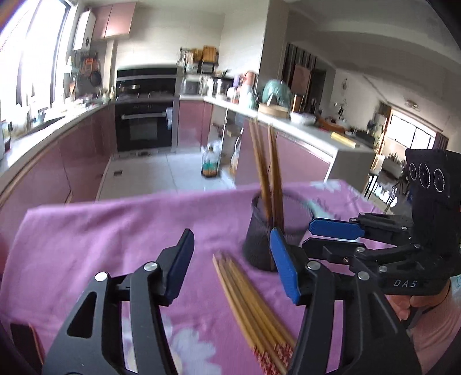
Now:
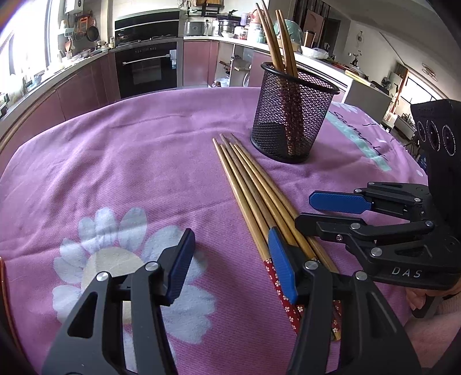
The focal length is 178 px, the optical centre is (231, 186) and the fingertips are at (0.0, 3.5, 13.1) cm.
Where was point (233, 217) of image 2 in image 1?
[230, 320]
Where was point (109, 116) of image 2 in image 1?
[120, 216]
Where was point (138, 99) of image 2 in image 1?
[145, 202]
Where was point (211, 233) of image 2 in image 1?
[216, 331]
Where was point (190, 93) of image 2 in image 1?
[190, 199]
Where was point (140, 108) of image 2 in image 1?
[147, 213]
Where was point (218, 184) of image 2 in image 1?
[218, 295]
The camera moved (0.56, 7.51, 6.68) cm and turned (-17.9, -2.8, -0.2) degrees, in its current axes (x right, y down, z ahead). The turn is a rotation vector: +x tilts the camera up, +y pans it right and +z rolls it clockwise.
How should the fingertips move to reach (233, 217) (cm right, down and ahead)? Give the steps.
Same point in image 1: (230, 320)
Lens distortion: too large to triangulate
Estimated depth ≈ 13.7 cm
Right of the camera = (x - centre x) · depth / focal length = (233 - 231) · 13.7 / 178 = 0.2 cm
Down from the camera = (y - centre y) · depth / focal length = (217 - 186) · 13.7 / 178 = 2.4 cm
From the fingertips = (right, down, depth) - fingertips = (0.2, 2.4, 13.7) - (0.0, 3.5, 13.1) = (0.2, -1.1, 0.6) cm
Between the fingers? maybe
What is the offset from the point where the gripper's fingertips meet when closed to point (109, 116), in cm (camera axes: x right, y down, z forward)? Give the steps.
Same point in image 1: (120, 216)
Lens distortion: too large to triangulate
Estimated depth ≈ 20.9 cm
Right of the camera ≈ -18.6 cm
Down from the camera ≈ -10.6 cm
From the fingertips = (right, down, depth) - fingertips = (-18.6, -10.6, 20.9) - (0.0, 3.5, 13.1) = (-18.6, -14.1, 7.8) cm
Between the fingers? no
